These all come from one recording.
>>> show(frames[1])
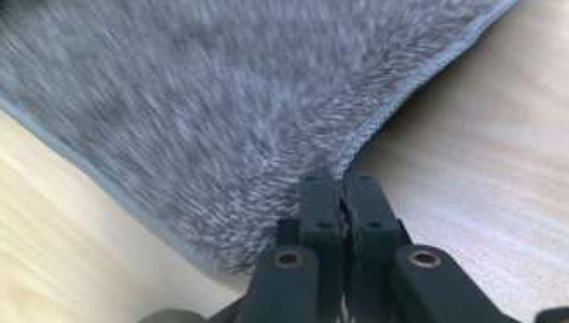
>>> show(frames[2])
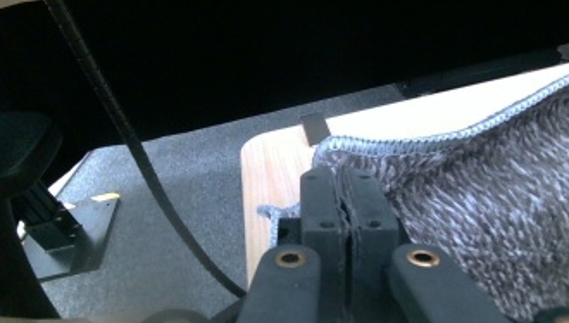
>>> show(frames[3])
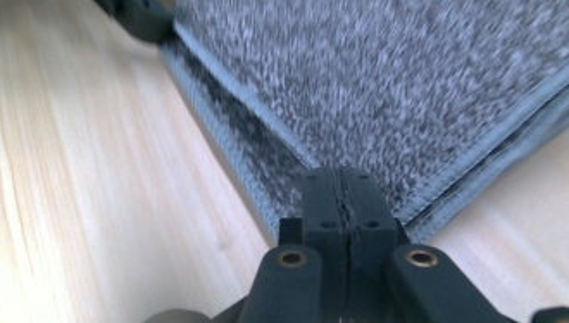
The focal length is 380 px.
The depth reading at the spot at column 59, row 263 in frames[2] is 125cm.
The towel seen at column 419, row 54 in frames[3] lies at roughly 14cm from the camera.
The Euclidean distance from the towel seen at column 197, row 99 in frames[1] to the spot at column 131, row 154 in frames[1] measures 4cm.
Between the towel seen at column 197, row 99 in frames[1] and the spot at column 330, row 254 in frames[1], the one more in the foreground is the spot at column 330, row 254 in frames[1].
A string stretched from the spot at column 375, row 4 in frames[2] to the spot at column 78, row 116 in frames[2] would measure 106cm.
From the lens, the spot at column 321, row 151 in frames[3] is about 11cm away.
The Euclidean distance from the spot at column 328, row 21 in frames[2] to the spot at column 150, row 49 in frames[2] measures 54cm.
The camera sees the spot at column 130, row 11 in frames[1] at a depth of 21cm.
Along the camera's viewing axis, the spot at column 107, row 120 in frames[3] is 16cm out.
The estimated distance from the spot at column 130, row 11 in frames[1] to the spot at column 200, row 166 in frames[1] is 11cm.
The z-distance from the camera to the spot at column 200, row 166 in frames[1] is 16cm.
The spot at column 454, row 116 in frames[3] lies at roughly 11cm from the camera.
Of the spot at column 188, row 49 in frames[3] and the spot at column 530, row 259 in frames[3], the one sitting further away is the spot at column 188, row 49 in frames[3].
